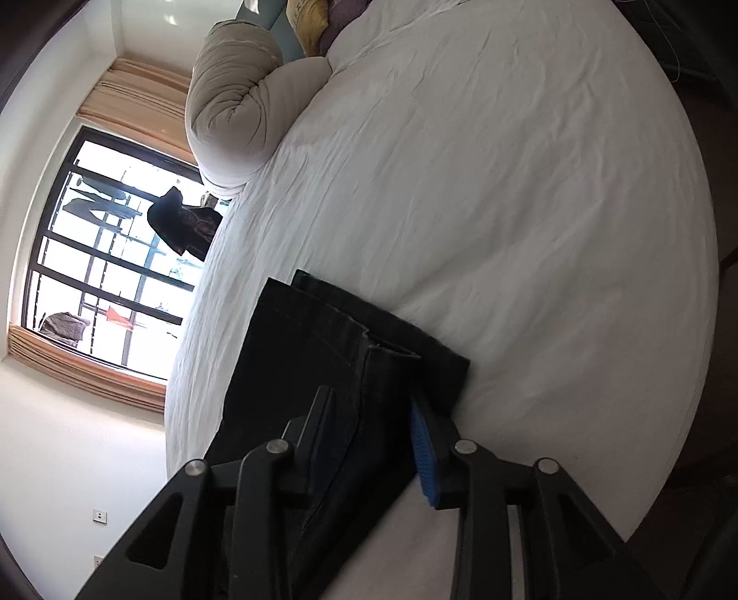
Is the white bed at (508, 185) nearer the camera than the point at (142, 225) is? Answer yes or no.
yes
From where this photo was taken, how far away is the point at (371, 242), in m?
0.206 m
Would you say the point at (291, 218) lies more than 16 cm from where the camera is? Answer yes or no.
yes
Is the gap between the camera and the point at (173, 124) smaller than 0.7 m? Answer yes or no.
no
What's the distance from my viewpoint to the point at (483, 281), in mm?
129 mm
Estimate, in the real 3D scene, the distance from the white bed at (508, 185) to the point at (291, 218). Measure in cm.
31.2 cm
